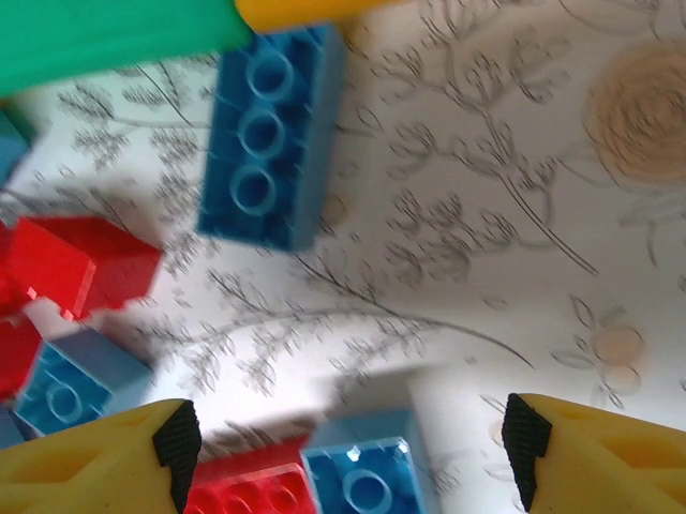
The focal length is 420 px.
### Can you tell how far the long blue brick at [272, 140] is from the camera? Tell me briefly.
About 120 mm.

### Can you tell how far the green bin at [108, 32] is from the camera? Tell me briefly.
About 112 mm.

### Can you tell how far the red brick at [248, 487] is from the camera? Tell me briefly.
About 134 mm.

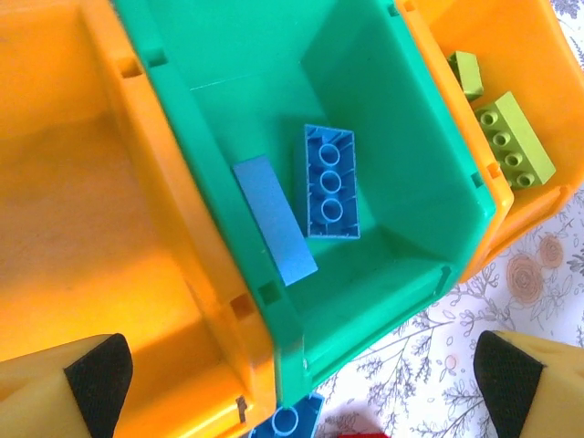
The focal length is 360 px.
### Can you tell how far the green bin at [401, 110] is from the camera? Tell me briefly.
About 177 mm.

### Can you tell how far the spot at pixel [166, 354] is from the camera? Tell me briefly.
About 175 mm.

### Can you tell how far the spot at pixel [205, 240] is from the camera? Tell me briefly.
About 118 mm.

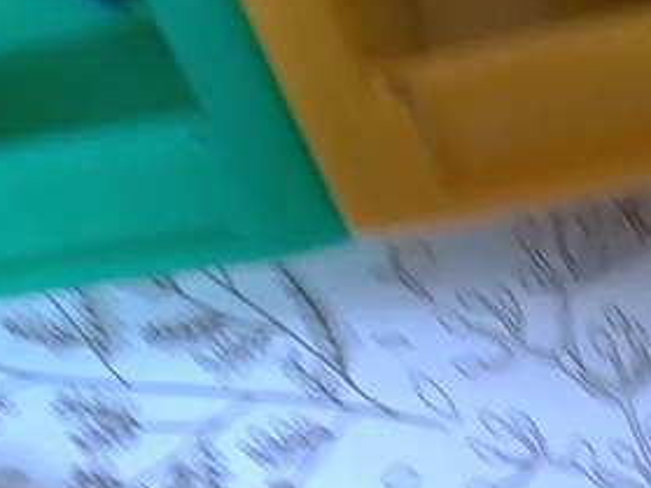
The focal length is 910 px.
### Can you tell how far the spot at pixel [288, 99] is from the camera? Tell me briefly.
About 122 mm.

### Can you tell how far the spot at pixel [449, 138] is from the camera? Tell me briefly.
About 125 mm.

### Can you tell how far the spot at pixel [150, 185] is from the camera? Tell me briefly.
About 143 mm.

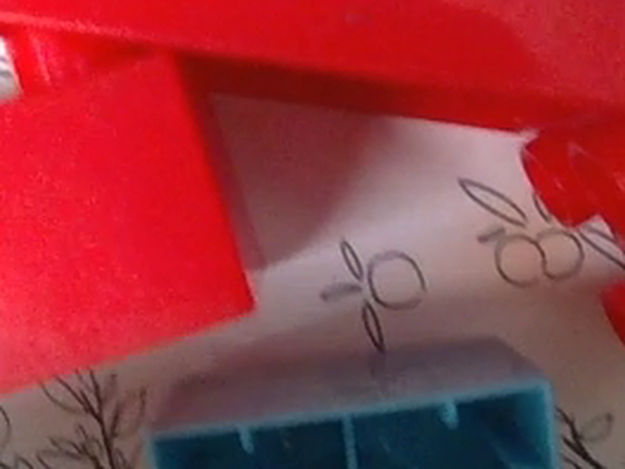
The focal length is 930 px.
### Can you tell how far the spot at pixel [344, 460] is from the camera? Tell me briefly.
About 81 mm.

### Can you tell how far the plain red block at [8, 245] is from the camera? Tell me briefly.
About 62 mm.

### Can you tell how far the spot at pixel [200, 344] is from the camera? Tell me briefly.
About 94 mm.

